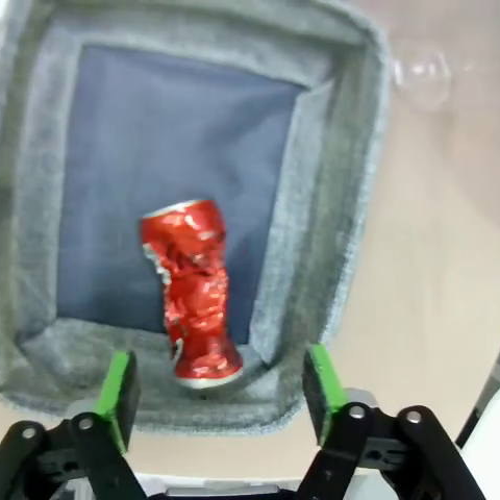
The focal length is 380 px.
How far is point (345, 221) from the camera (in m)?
0.22
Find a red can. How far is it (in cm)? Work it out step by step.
Pixel: (195, 293)
Edges: (178, 203), (208, 385)
Apparent size = √((208 − 178)² + (385 − 203)²) = 184 px
True size ≈ 11.5 cm
Distance = focal length × true size / apparent size = 380 × 11.5 / 184 = 23.8 cm
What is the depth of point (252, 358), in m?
0.30
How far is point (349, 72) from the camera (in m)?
0.22
